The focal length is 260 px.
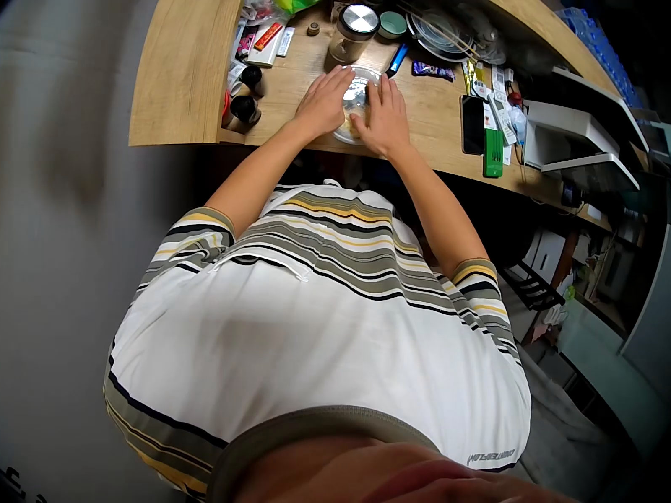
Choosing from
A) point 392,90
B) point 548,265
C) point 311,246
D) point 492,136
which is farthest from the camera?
point 548,265

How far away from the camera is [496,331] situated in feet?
0.829

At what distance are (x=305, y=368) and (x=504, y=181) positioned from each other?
2.579ft

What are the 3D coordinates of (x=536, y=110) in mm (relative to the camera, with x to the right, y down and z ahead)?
(621, -415, 508)

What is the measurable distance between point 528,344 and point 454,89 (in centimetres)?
179.6

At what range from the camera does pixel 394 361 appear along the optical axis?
0.172 metres

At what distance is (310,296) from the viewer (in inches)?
7.97

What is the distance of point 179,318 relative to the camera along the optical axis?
0.173 metres

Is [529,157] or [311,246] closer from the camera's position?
[311,246]

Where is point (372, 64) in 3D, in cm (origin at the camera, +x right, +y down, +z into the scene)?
(9.6, -43.6, 48.3)

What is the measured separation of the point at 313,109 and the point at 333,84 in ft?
0.220

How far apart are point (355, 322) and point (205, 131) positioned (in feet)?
1.042

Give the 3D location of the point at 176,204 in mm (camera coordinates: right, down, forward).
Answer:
(-680, -200, 943)

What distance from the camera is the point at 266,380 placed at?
148 millimetres

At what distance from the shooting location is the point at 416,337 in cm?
19.5

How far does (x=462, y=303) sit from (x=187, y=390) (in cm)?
30.4

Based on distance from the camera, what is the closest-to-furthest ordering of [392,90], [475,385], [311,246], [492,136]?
[475,385]
[311,246]
[392,90]
[492,136]

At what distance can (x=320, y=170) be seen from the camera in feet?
3.722

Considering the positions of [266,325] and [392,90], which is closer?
[266,325]

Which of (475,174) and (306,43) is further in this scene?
(475,174)

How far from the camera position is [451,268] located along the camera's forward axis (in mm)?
383

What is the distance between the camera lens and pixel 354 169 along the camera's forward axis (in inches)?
48.43

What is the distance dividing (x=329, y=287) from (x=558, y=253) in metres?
1.623
